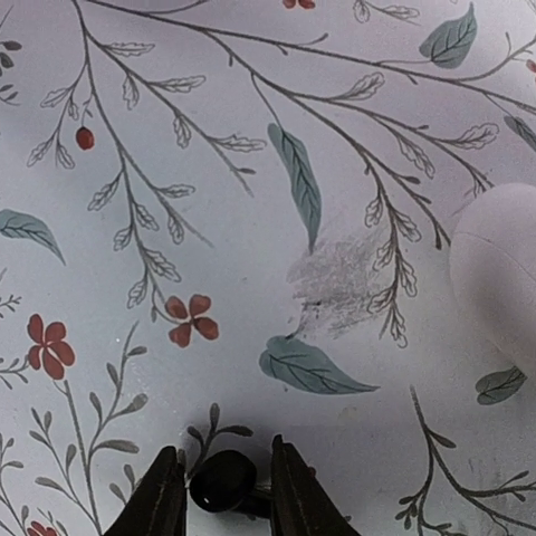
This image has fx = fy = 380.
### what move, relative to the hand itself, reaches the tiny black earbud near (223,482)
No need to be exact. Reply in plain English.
Should be 1 mm to the left, 3 mm down and 5 mm back.

